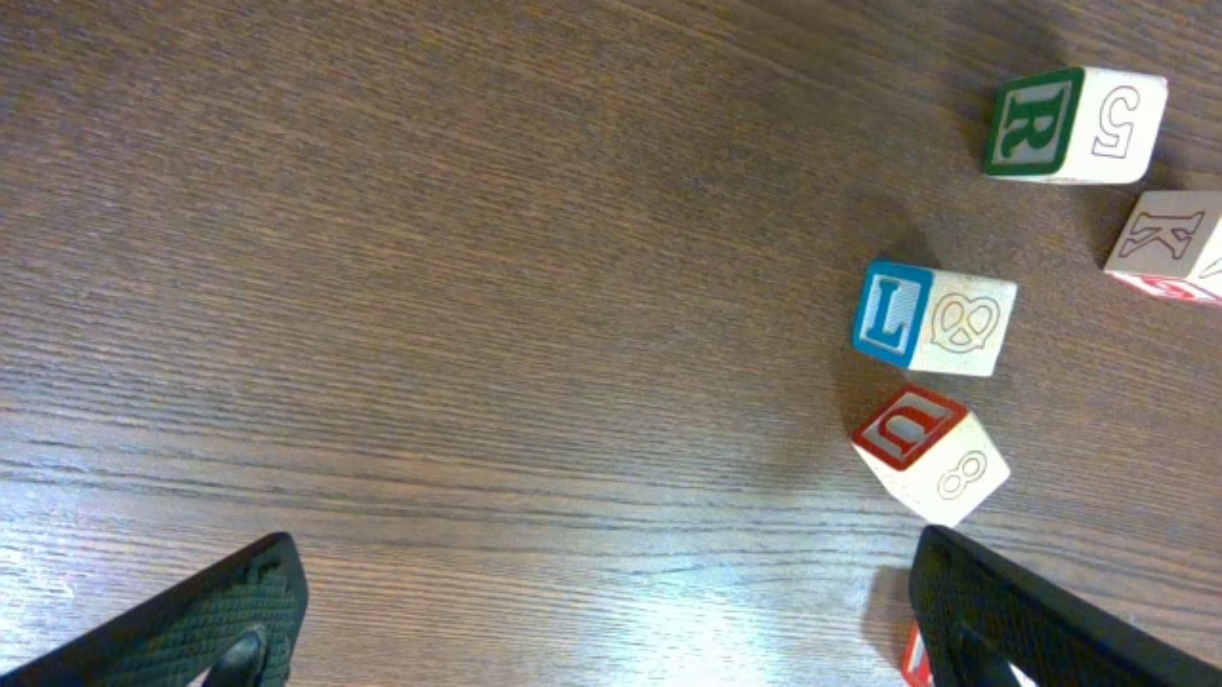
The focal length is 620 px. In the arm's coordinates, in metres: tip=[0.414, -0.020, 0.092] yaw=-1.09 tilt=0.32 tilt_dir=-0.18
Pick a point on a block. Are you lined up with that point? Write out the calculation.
Block: pixel (1079, 113)
Where the gripper would land: (544, 389)
Offset right in the image ~ 0.149 m
Offset up in the image ~ 0.084 m
Image right, in the arm's axes = (cos(yaw), sin(yaw)) = (cos(-1.09), sin(-1.09)) = (0.462, -0.887)
Image up, in the arm's axes = (-sin(yaw), cos(yaw)) = (0.887, 0.462)
Move = offset right * image right + offset up * image up = 0.149 * (0.462, -0.887) + 0.084 * (0.887, 0.462) = (0.143, -0.093) m
Goal = tip + move = (0.414, -0.020) + (0.143, -0.093) = (0.557, -0.113) m
Distance to move = sqrt(0.143**2 + (-0.093)**2) = 0.171 m
Lined up (within 0.02 m)? 0.171 >= 0.02, so no
